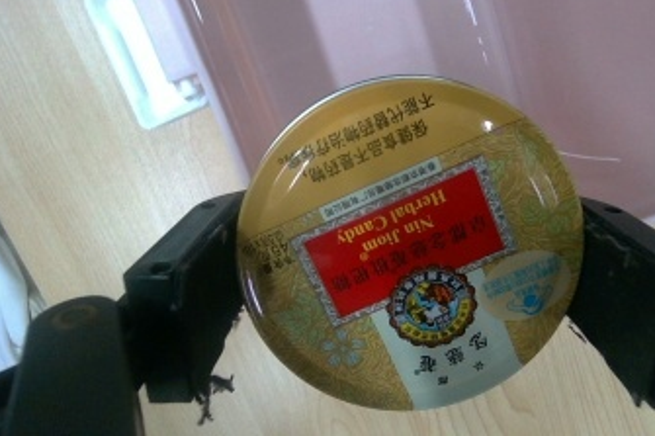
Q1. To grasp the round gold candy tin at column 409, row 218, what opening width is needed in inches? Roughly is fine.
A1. 3 inches

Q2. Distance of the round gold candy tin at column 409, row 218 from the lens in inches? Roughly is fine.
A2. 3 inches

